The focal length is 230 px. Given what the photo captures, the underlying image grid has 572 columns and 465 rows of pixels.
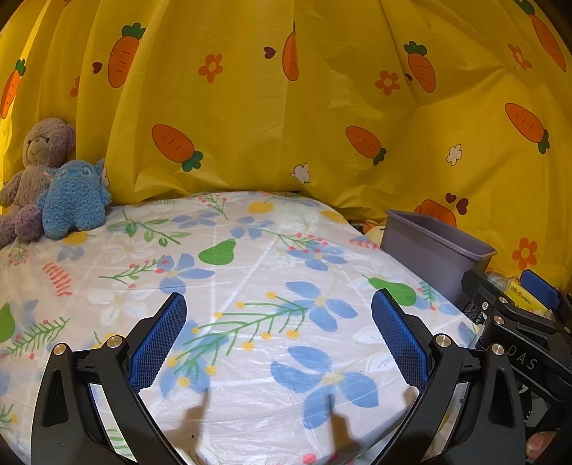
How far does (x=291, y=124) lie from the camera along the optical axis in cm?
50.3

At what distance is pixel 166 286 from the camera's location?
27.9cm

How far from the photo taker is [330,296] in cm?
30.7

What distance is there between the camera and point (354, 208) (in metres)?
0.73

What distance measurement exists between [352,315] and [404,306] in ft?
0.29

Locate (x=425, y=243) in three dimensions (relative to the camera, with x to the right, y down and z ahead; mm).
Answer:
(248, 20, 354)

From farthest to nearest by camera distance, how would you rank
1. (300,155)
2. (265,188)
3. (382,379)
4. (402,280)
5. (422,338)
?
(265,188)
(300,155)
(402,280)
(382,379)
(422,338)

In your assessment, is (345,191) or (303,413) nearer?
(303,413)

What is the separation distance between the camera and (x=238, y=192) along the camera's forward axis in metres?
0.60

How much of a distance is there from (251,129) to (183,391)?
0.52 metres

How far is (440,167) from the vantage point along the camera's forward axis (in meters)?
0.57

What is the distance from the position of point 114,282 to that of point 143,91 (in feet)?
1.31

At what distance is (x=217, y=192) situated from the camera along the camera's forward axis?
1.966 feet

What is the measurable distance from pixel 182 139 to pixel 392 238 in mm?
563

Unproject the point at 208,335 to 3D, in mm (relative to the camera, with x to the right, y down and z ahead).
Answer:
(-82, 111, 219)

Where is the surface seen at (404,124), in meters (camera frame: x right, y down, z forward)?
(0.404, -0.363, 0.635)

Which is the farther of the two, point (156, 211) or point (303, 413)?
point (156, 211)

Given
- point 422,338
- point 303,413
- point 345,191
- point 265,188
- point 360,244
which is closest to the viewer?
point 422,338

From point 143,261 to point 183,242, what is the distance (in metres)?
0.09

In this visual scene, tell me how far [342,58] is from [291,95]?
253mm

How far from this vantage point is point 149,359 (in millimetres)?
65

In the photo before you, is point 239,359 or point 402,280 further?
point 402,280

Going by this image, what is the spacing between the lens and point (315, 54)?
19.94 inches
